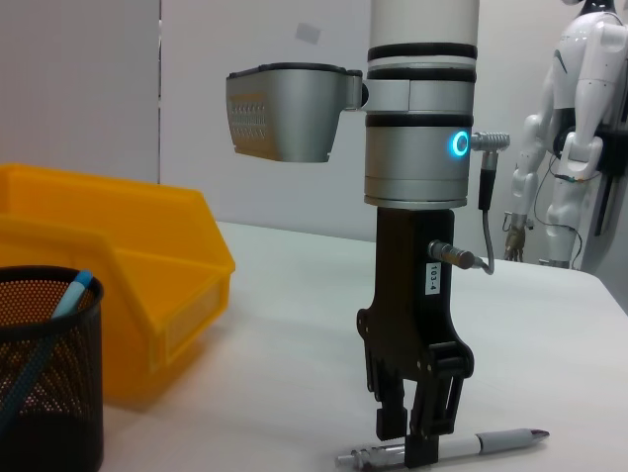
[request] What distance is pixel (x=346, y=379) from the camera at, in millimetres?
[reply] 463 millimeters
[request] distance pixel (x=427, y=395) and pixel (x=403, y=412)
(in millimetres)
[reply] 56 millimeters
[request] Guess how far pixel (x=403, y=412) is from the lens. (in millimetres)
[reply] 354 millimeters
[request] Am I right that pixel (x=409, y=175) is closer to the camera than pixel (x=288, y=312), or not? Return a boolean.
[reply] true
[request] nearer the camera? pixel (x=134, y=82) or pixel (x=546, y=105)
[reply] pixel (x=134, y=82)
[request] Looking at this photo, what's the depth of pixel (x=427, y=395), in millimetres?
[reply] 304 millimeters
